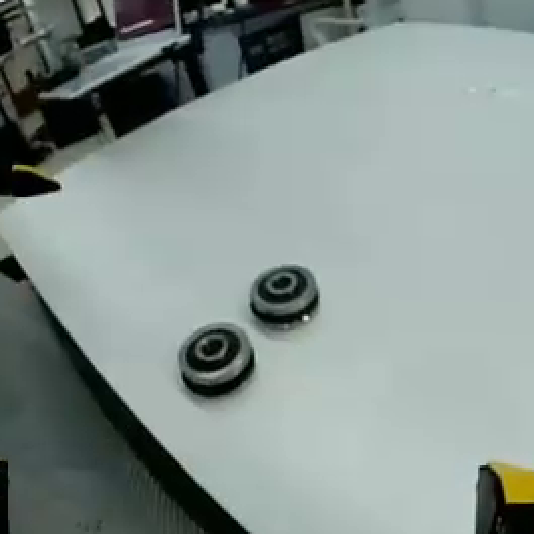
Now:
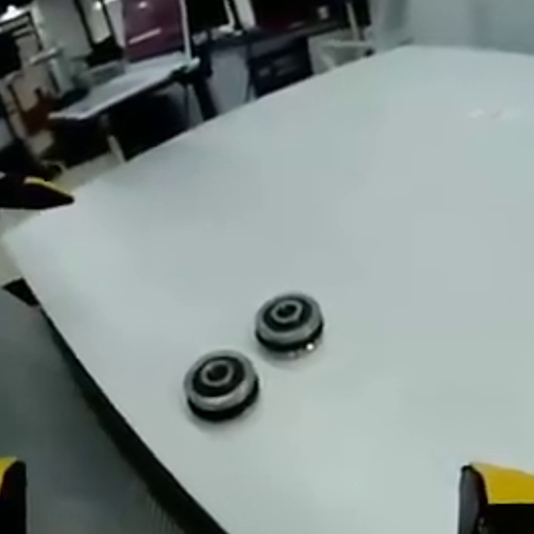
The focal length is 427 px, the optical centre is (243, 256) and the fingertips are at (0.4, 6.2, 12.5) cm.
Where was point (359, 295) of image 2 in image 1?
[356, 271]
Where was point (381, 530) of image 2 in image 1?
[384, 510]
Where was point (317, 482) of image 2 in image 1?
[316, 459]
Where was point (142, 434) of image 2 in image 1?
[136, 411]
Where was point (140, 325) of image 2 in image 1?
[132, 301]
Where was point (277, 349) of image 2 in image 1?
[272, 321]
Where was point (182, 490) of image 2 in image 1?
[179, 467]
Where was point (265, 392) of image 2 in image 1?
[260, 366]
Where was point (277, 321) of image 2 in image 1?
[271, 293]
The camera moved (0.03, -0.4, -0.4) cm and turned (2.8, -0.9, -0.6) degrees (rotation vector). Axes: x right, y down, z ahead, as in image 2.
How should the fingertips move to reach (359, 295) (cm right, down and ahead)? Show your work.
In image 1: (356, 271)
Lens distortion: small
Without the rotation = (356, 271) rotated by (-2.8, 0.9, 0.6) degrees = (363, 293)
Disparity in x = 363 - 359 = 4 px, too small to triangulate
Estimated depth: about 29.5 cm
Right of the camera: about 8.3 cm
Down from the camera: about 2.8 cm
From the fingertips = (right, down, depth) - fingertips = (8.3, 2.8, 29.5) - (0.4, 6.2, 12.5) = (7.9, -3.4, 17.0) cm
Is that point where the fingertips would close? no
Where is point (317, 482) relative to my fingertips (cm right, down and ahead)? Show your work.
In image 1: (316, 459)
Lens distortion: too large to triangulate
Estimated depth: about 18.8 cm
Right of the camera: about 3.7 cm
Down from the camera: about 11.2 cm
From the fingertips = (right, down, depth) - fingertips = (3.7, 11.2, 18.8) - (0.4, 6.2, 12.5) = (3.3, 5.0, 6.3) cm
Is that point where the fingertips would close? no
